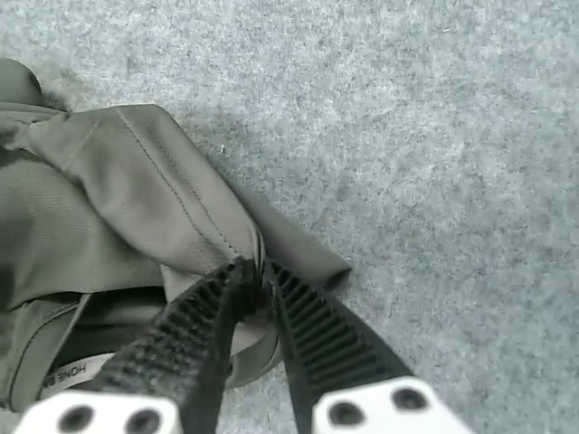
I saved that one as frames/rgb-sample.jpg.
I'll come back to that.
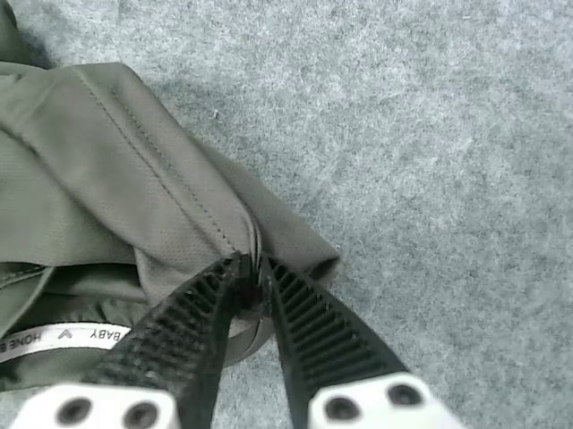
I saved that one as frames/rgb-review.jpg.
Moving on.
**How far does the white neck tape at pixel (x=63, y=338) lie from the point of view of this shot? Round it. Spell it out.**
six inches

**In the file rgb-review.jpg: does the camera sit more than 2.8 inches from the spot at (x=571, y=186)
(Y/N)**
Y

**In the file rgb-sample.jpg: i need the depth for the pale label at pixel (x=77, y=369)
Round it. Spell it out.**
six inches

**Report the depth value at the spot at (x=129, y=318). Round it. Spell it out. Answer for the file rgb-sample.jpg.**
six inches

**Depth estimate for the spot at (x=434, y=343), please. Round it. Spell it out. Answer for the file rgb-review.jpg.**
six inches

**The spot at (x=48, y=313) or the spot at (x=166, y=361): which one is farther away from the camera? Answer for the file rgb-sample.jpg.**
the spot at (x=48, y=313)

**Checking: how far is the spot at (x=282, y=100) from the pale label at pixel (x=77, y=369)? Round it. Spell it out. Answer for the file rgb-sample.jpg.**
five inches

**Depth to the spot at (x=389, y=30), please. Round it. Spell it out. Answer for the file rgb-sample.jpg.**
seven inches

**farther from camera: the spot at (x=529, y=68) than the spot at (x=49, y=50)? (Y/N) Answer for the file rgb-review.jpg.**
N

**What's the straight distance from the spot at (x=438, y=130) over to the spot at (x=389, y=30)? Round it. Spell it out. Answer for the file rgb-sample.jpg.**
two inches

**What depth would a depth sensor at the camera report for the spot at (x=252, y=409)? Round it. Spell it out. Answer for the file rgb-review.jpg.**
seven inches

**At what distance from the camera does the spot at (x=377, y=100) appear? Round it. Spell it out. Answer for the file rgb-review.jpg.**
seven inches

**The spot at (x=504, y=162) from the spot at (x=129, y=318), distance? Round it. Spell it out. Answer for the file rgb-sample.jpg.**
six inches

